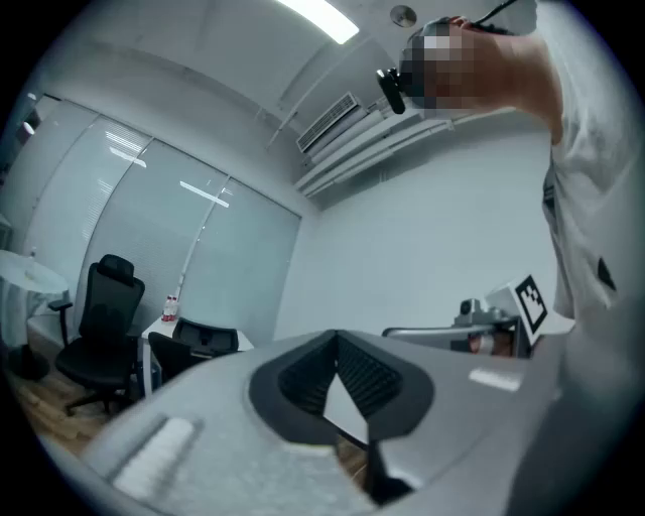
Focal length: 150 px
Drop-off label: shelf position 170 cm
**Question:** hey which is further back, the chair at pixel x=197, y=343 or the point at x=205, y=323
Tell me briefly.
**Answer:** The point at x=205, y=323, by depth.

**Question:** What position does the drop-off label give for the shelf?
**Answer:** 170 cm

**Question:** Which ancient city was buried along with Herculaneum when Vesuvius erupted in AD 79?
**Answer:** Pompeii

**Question:** How far from the camera would you say the point at x=268, y=132 is, in feet? A rough figure will do. Tell me briefly.
**Answer:** Maybe 6 feet.

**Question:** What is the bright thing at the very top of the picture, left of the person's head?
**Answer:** A ceiling light

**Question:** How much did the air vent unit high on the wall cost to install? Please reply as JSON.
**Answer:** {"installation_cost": null, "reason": "can't tell from the photo"}

**Question:** Not the pixel distance, the real one: how far is the chair at pixel x=197, y=343 from the point at x=291, y=219, in feet? A rough figure will do. Tell me briefly.
**Answer:** roughly 6 feet

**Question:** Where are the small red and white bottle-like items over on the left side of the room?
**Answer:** They are on the white table, in front of the frosted glass panels.

